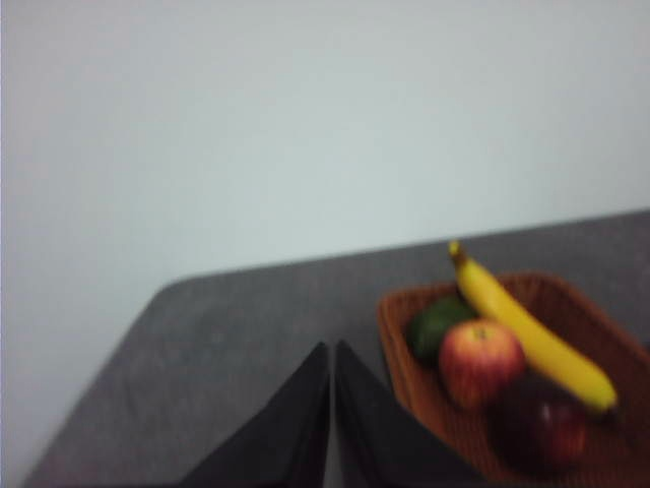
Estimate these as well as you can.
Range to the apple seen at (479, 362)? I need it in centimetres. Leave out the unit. 35.7
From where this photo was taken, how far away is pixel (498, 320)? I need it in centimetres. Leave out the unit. 42.6
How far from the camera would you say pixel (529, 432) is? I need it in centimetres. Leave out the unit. 30.3
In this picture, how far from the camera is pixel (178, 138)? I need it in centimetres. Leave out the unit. 67.4
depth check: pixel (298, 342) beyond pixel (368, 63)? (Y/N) N
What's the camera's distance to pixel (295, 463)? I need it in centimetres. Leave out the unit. 7.5
